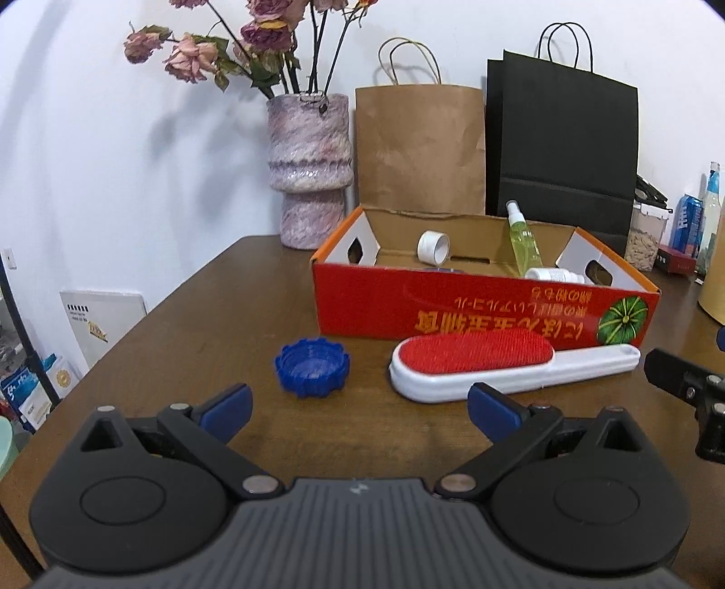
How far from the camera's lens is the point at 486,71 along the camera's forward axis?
0.452m

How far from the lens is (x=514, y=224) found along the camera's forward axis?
413mm

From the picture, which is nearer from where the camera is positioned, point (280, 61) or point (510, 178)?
point (280, 61)

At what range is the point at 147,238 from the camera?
0.671m

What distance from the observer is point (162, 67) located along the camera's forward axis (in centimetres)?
48.6

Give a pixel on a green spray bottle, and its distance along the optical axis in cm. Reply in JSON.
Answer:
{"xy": [524, 245], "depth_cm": 39.0}

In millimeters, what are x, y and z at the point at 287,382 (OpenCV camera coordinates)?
(-50, 55, 227)

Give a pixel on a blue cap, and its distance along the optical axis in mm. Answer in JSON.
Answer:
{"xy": [311, 367], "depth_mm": 244}

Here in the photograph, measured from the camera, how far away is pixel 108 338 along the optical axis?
0.821 m

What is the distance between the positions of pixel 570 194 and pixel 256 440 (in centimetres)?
51.8

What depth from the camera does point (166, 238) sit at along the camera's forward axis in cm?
66.5

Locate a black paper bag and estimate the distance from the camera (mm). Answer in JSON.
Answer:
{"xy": [562, 145], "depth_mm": 401}

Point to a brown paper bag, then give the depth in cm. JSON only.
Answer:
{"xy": [419, 150], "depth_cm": 47.7}

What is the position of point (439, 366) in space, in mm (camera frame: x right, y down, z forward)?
(53, 43, 221)

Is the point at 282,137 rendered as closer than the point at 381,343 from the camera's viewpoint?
No

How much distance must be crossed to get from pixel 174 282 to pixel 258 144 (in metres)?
0.384

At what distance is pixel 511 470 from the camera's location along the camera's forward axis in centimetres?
6.4

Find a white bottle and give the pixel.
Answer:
[551, 275]

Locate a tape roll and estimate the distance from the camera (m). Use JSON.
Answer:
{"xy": [434, 247], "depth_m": 0.430}

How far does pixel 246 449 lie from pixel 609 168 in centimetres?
59.1

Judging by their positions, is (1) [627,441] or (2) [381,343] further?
(2) [381,343]

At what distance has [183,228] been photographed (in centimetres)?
65.2

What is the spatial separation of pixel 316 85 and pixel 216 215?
1.150ft
